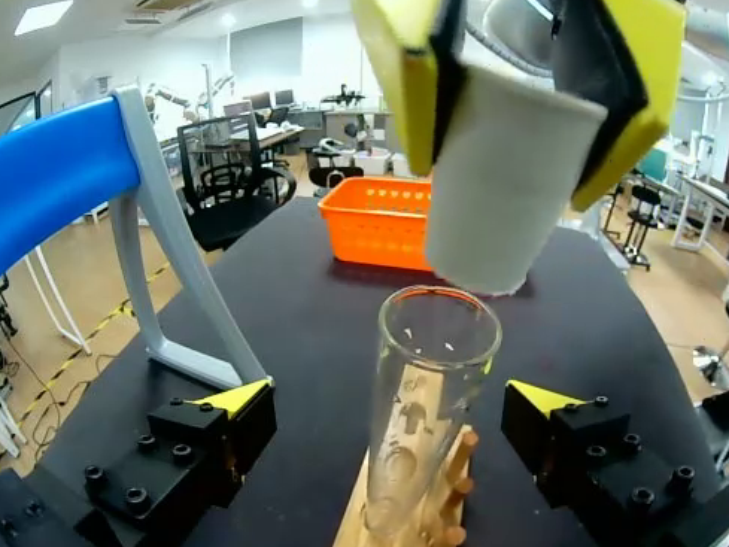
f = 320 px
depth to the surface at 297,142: 4.965 m
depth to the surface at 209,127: 1.358 m
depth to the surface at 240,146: 1.613 m
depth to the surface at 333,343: 0.332 m
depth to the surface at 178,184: 3.715 m
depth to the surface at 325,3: 3.441 m
